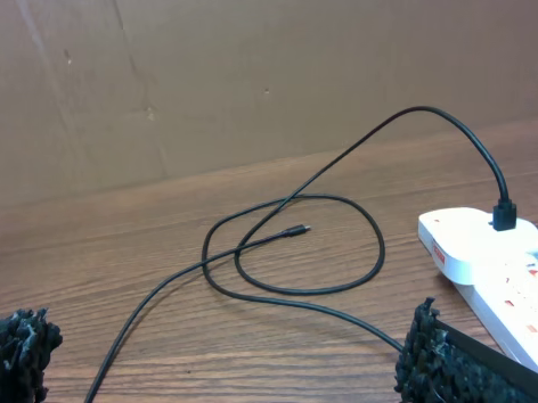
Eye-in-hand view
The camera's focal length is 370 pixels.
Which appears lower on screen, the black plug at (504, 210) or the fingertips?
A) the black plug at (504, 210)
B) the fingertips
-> B
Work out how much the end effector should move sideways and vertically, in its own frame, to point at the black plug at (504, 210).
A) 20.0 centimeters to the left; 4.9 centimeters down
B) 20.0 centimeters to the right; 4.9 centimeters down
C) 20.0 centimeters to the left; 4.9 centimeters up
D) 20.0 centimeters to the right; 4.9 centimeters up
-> B
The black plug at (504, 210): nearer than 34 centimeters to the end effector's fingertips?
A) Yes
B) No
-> A
